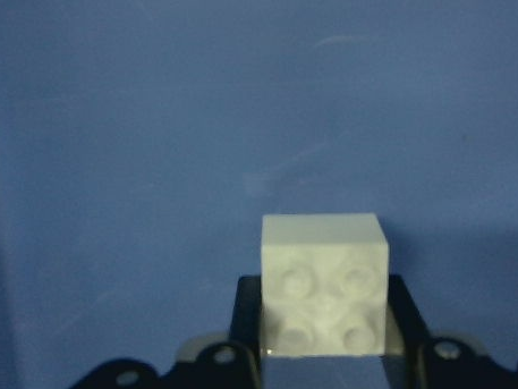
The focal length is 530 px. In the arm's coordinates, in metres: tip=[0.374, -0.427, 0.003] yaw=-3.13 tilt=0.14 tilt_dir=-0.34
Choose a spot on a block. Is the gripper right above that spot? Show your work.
Block: pixel (325, 262)
Where the gripper would land: (319, 307)
Gap right in the picture ≈ 0.003 m
Gap up in the picture ≈ 0.023 m
Picture right, in the arm's axes = (cos(yaw), sin(yaw)) = (cos(-3.13), sin(-3.13)) = (-1.000, -0.012)
Picture up, in the arm's axes = (-sin(yaw), cos(yaw)) = (0.012, -1.000)
Move = gap right × picture right + gap up × picture up = 0.003 × (-1.000, -0.012) + 0.023 × (0.012, -1.000) = (-0.003, -0.023) m
Target = tip + move = (0.374, -0.427) + (-0.003, -0.023) = (0.371, -0.450) m
Distance to move = √((-0.003)² + (-0.023)²) = 0.023 m
Lined up (within 0.02 m)? 0.023 ≥ 0.02, so no
